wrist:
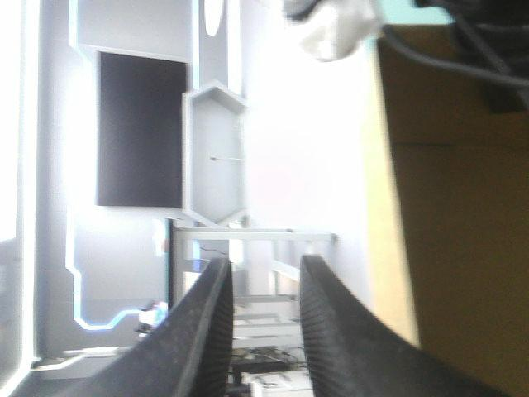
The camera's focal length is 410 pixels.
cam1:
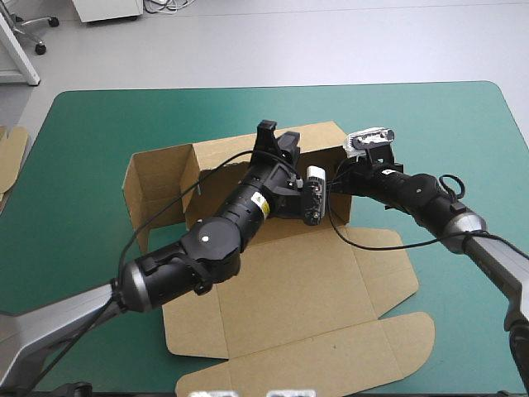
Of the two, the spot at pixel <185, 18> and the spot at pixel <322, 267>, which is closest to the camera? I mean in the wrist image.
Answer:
spot at pixel <322, 267>
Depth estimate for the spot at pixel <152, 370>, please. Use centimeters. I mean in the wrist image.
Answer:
6.6
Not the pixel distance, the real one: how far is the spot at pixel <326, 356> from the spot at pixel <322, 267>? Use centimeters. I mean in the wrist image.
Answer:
3.0
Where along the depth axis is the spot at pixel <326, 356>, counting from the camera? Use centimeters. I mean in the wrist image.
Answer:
8.0
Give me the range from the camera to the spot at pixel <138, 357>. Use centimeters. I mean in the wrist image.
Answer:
7.1
